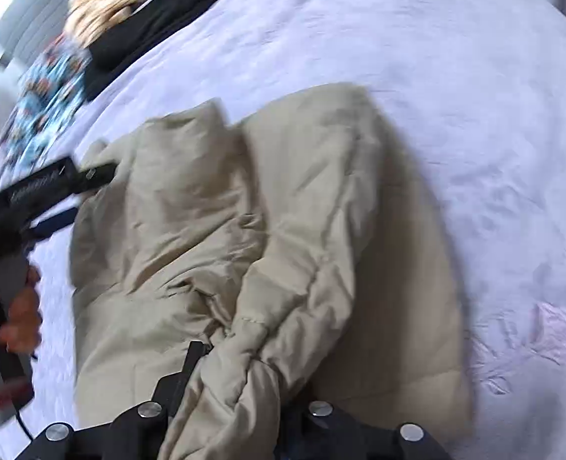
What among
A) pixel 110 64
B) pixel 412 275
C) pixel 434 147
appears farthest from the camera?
pixel 110 64

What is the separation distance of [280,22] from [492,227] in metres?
0.384

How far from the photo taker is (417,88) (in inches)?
10.25

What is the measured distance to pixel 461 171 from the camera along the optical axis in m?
0.219

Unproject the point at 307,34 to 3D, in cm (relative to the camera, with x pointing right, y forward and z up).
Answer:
(4.3, 34.7, 25.9)

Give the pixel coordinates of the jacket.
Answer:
(290, 182)

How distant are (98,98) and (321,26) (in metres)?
0.486

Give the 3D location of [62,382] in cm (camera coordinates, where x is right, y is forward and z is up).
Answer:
(-31.6, 31.8, -21.6)

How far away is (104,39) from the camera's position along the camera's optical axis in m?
0.545

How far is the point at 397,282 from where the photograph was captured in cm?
16.6

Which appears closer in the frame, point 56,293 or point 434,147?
point 434,147

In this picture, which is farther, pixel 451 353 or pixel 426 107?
pixel 426 107

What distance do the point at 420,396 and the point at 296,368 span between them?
93 millimetres

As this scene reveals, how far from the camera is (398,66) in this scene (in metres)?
0.277

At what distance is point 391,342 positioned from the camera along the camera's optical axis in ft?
0.502

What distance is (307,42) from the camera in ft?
1.121

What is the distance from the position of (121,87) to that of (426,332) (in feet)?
2.154

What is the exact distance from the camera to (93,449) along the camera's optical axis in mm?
53
